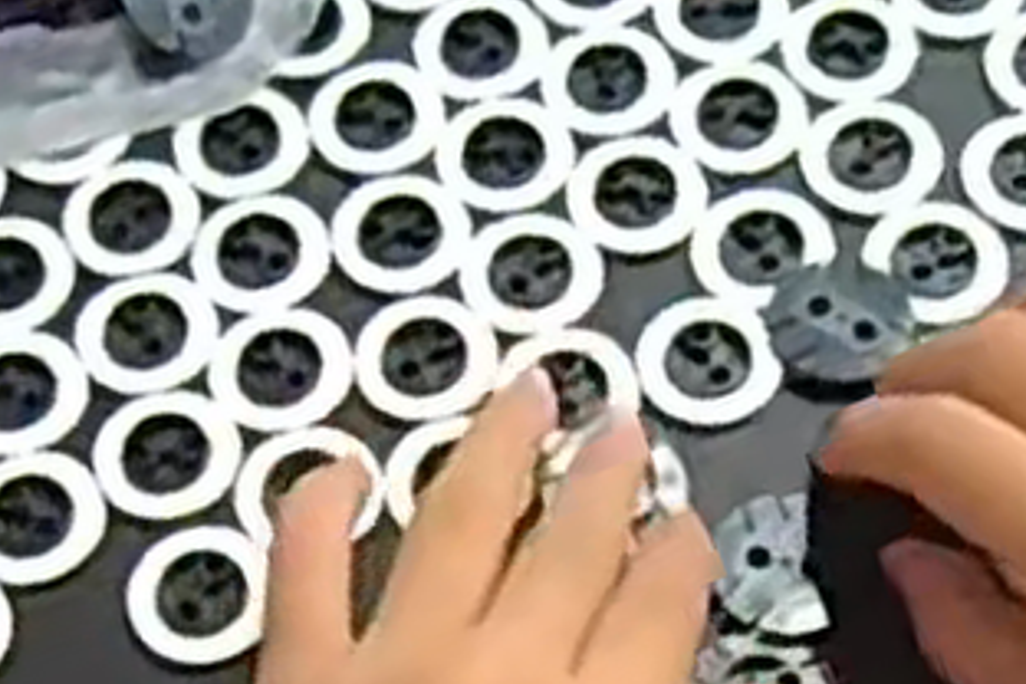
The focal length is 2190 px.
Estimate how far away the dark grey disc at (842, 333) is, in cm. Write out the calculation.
Endpoints: (764, 327), (923, 327)
True size ~ 3.1 cm
Apparent size = 923 - 764 = 159 px
Distance = focal length * true size / apparent size = 2190 * 3.1 / 159 = 42.7 cm
